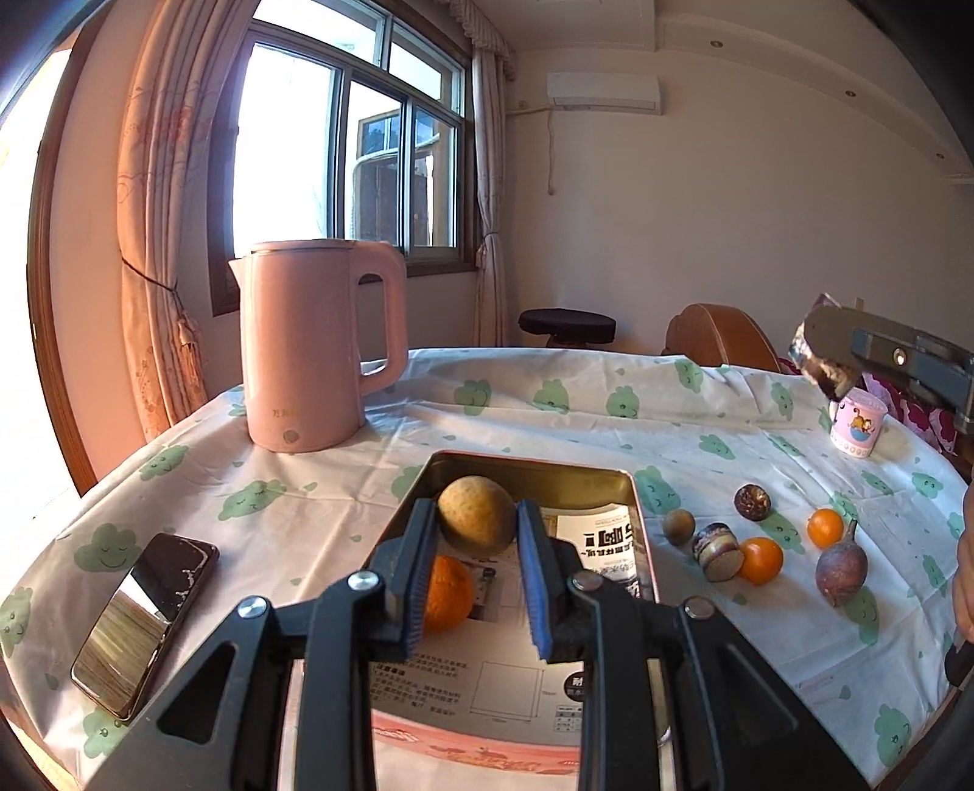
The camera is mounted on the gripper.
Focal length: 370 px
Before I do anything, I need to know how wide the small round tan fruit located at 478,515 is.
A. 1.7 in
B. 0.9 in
B. 0.9 in
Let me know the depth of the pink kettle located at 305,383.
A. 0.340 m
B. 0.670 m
A. 0.340 m
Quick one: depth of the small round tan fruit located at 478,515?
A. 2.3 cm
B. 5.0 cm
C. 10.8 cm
C. 10.8 cm
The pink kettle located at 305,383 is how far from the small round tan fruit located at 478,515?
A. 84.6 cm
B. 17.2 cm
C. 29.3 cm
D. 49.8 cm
C. 29.3 cm
